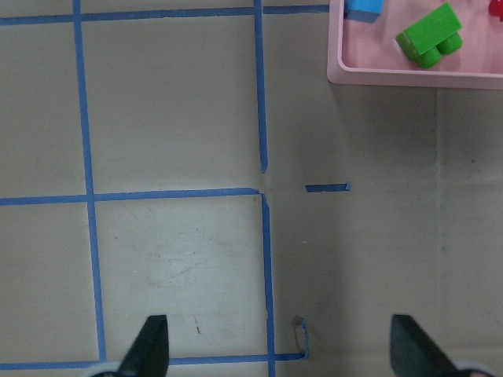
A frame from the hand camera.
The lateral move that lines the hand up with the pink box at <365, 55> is 14 cm right.
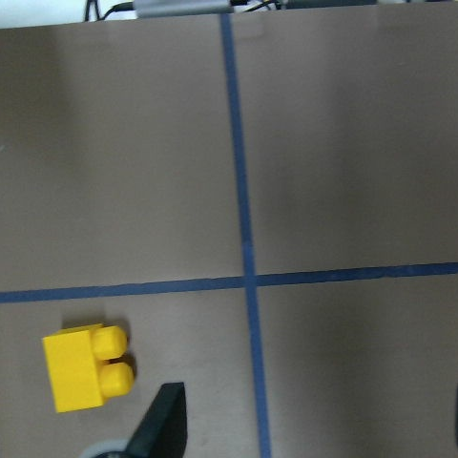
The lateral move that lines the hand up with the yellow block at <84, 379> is 18 cm left.
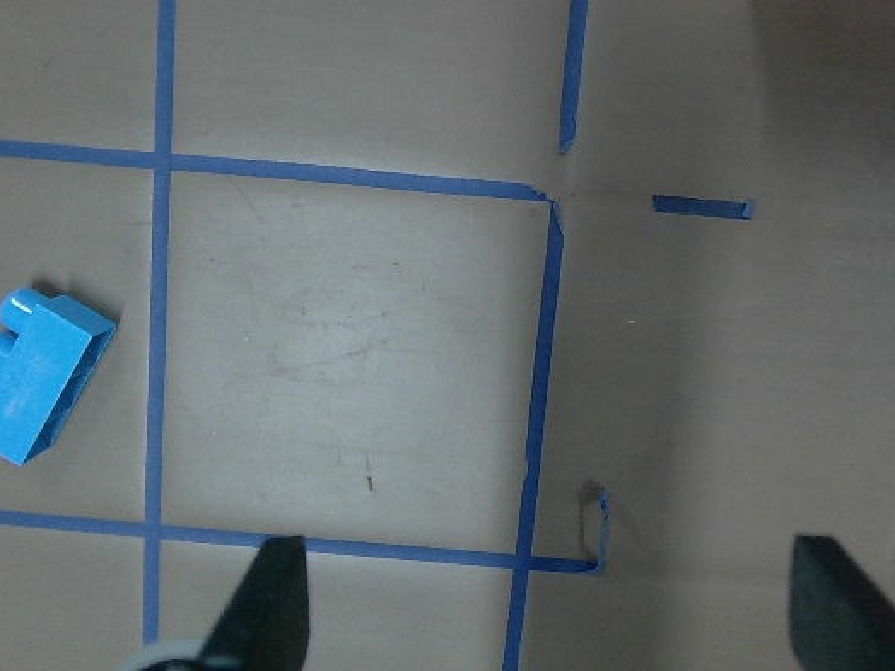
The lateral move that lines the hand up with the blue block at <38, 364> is 28 cm left.
